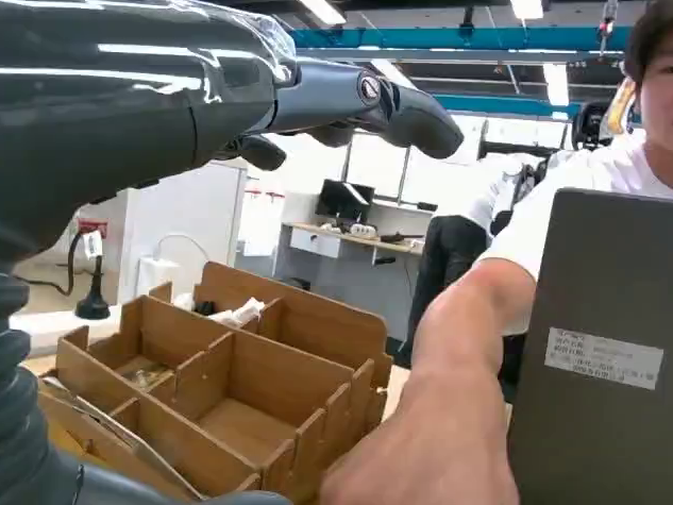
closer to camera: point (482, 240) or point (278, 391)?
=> Point (278, 391).
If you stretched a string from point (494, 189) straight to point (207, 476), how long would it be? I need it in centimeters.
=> 204.4 centimeters.
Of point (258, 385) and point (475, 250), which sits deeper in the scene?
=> Point (475, 250).
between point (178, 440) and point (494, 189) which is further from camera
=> Point (494, 189).
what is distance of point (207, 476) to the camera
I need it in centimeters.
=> 22.4 centimeters.
